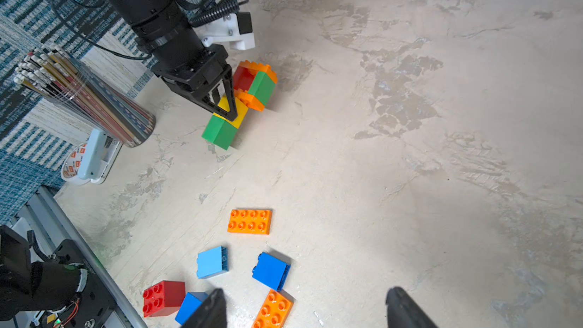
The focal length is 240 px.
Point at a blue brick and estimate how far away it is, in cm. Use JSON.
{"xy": [271, 269], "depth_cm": 30.4}
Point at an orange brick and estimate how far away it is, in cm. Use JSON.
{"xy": [276, 307], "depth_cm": 28.9}
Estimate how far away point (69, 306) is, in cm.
37.2
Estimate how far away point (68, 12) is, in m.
0.507
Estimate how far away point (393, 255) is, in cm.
28.2
